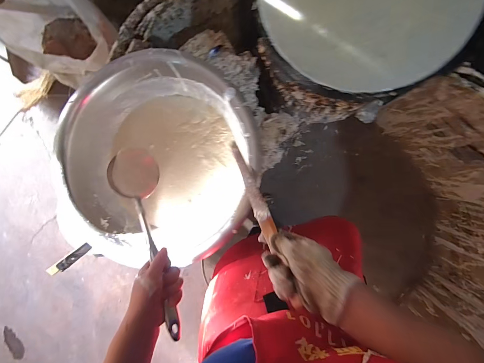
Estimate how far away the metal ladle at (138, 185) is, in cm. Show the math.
Opposite edges: (146, 151), (172, 339)
Physical size ~ 33.6 cm
Apparent size = sqrt((172 - 146)**2 + (339 - 151)**2) = 190 px
Focal length ~ 260 px
Depth = focal length * physical size / apparent size = 260 * 33.6 / 190 = 46.0 cm
